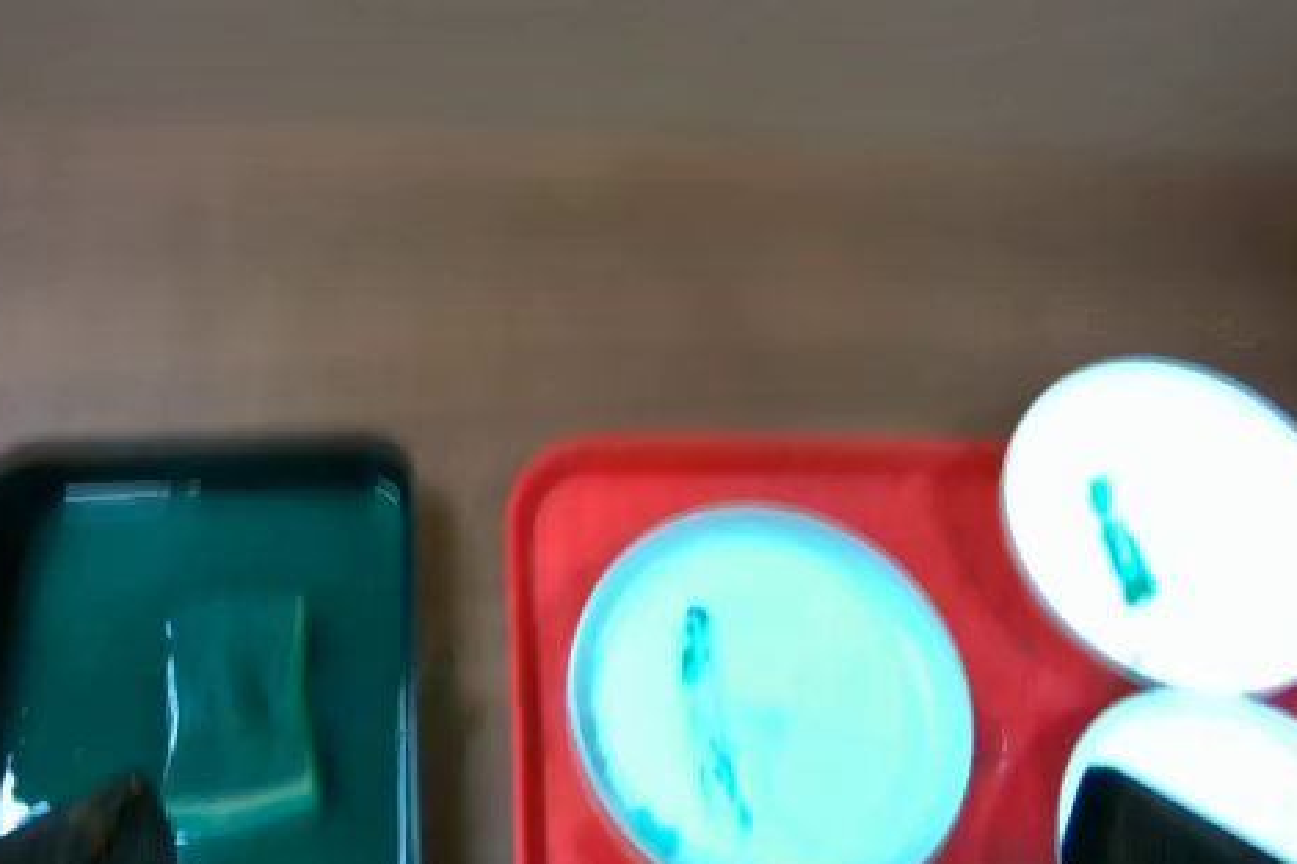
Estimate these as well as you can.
**Question:** Which way must the sponge @ column 238, row 782 move to be centred horizontally in the photo, right or left?
**Answer:** Right

**Question:** Is the sponge @ column 238, row 782 located up or down from the dark green tray @ column 114, row 528, as seen in the picture?
**Answer:** Down

**Question:** Is the 1.2 inches opening of the gripper too small for the sponge @ column 238, row 782? (yes/no)
**Answer:** Yes

